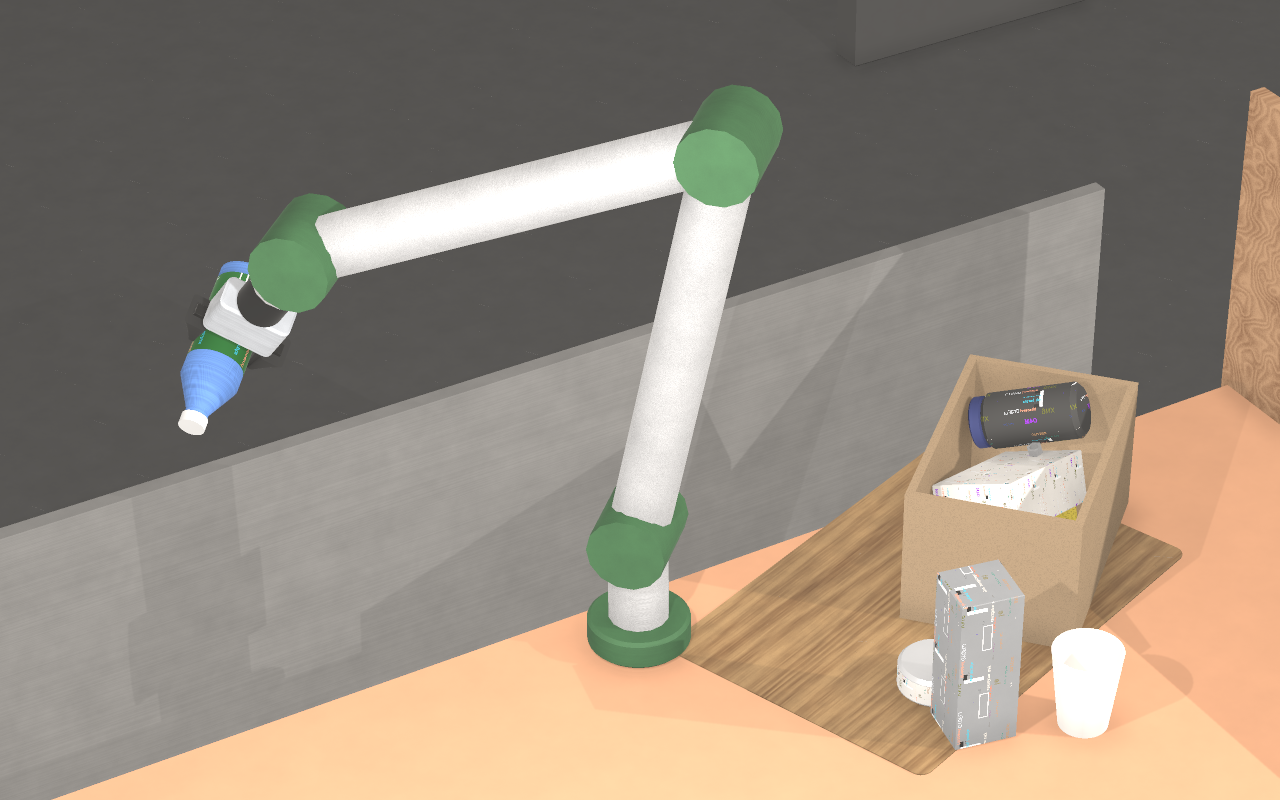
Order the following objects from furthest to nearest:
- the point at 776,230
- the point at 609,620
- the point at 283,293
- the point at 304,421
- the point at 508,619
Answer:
the point at 776,230, the point at 304,421, the point at 508,619, the point at 609,620, the point at 283,293

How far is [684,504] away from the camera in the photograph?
146.14 inches

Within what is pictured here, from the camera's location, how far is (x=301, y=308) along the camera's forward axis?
350.0 centimetres

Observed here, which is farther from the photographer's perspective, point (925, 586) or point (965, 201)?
point (965, 201)

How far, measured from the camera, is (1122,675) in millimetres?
3714

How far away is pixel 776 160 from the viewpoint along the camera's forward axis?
6.312 meters

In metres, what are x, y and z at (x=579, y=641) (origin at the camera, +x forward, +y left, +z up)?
(3.776, 0.068, -0.271)

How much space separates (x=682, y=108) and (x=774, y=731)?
9.813 feet

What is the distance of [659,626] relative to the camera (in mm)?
3737

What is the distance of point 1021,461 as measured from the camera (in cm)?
386.2

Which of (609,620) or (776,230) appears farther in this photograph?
(776,230)

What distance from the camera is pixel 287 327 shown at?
363.3cm

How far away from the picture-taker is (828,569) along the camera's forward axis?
12.732ft

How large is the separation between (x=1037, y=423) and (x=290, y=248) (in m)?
0.928

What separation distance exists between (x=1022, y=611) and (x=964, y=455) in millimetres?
463

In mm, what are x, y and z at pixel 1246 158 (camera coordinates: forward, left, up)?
(4023, -726, 289)

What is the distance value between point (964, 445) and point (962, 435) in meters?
0.027

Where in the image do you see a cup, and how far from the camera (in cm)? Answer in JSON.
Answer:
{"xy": [1086, 679], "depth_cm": 356.6}
